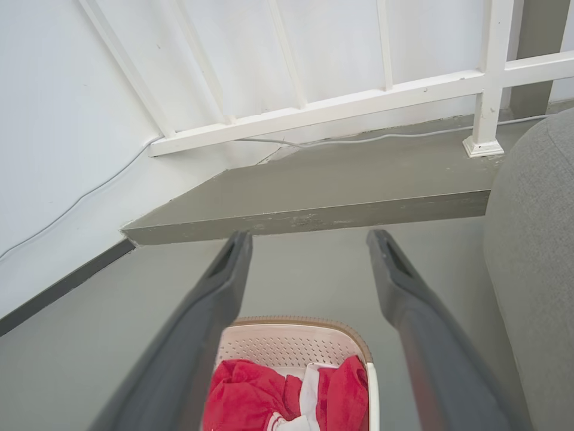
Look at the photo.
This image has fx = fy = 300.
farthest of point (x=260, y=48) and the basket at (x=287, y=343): Point (x=260, y=48).
